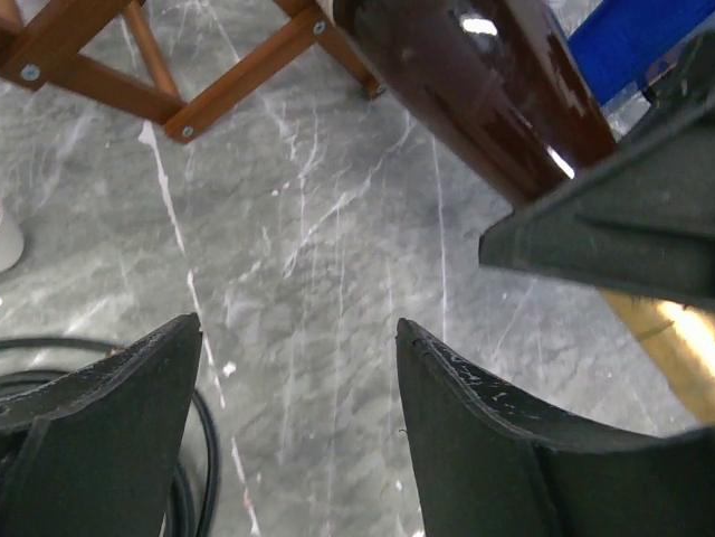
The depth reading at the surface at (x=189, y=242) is 11.4 inches.
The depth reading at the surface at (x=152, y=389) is 4.0 inches.
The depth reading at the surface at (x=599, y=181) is 6.7 inches.
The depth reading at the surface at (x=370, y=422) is 11.4 inches.
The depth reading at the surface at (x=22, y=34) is 7.8 inches.
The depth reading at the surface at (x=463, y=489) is 3.3 inches.
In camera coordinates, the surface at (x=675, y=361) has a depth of 7.2 inches.
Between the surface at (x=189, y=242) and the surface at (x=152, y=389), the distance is 8.0 inches.
